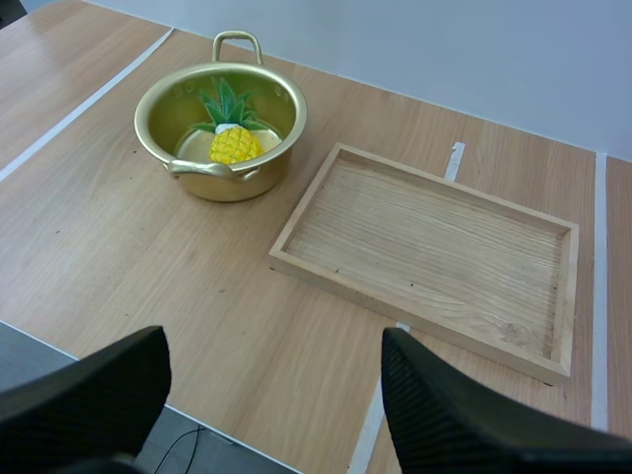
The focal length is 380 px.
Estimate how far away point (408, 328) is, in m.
0.331
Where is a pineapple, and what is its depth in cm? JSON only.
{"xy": [233, 145], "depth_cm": 36.4}
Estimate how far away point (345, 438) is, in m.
0.284
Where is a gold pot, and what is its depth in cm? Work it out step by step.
Position in the image: (170, 108)
Opposite edges: (181, 70), (277, 182)
Size in pixels = sqrt((277 - 181)**2 + (182 - 70)**2) = 148 px
Real size ~ 15.8 cm
Distance from the camera = focal length * real size / size in pixels = 380 * 15.8 / 148 = 40.6 cm
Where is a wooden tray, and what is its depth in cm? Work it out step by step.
Position in the image: (466, 266)
Opposite edges: (303, 198), (573, 308)
Size in pixels = sqrt((573 - 303)**2 + (308 - 198)**2) = 292 px
Real size ~ 25.9 cm
Distance from the camera = focal length * real size / size in pixels = 380 * 25.9 / 292 = 33.7 cm
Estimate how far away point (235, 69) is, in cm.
41.0
